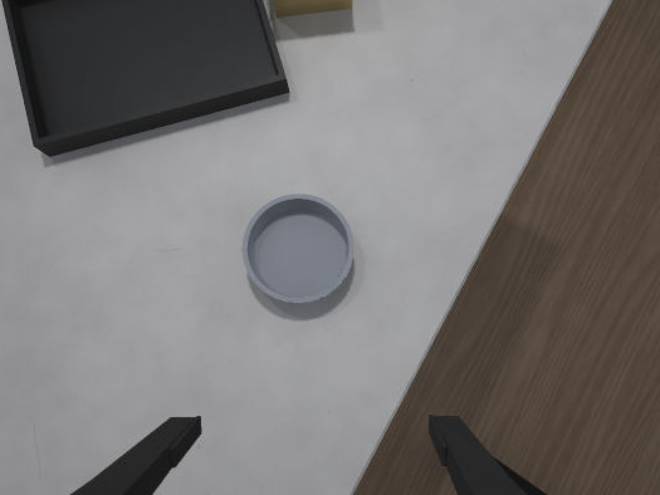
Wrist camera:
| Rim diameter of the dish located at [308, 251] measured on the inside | 61 mm |
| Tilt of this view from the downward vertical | 14° |
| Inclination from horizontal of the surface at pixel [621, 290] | 0° |
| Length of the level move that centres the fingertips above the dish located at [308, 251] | 86 mm |
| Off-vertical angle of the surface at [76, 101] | 90° |
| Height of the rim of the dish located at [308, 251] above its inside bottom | 12 mm |
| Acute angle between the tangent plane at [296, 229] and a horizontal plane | 0° |
